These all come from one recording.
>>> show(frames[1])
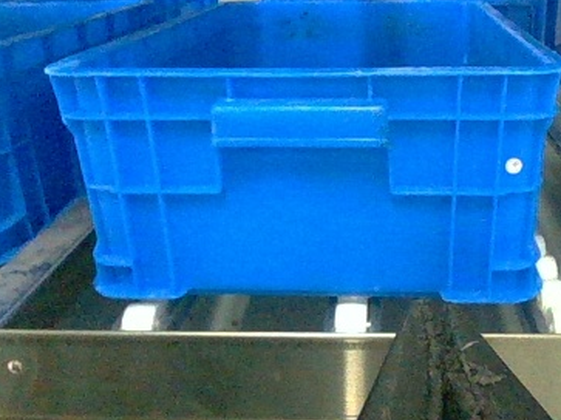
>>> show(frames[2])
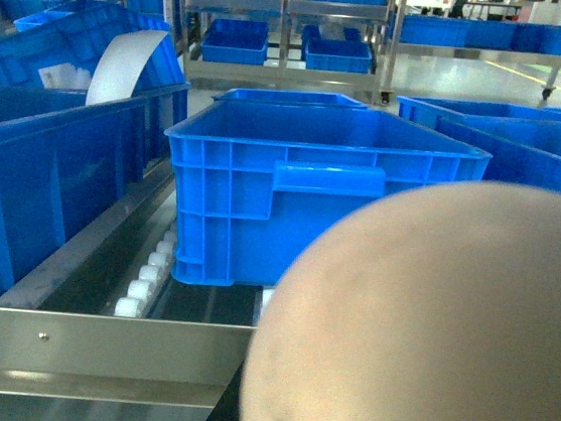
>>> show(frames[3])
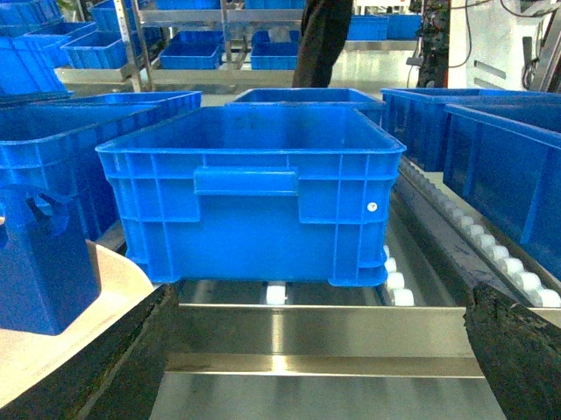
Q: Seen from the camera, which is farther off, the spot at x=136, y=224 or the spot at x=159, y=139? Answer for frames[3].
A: the spot at x=159, y=139
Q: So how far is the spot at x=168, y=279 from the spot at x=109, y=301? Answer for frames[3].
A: 14.4 centimeters
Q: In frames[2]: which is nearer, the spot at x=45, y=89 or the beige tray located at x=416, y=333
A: the beige tray located at x=416, y=333
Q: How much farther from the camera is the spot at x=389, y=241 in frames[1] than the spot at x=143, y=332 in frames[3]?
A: 32.2 centimeters
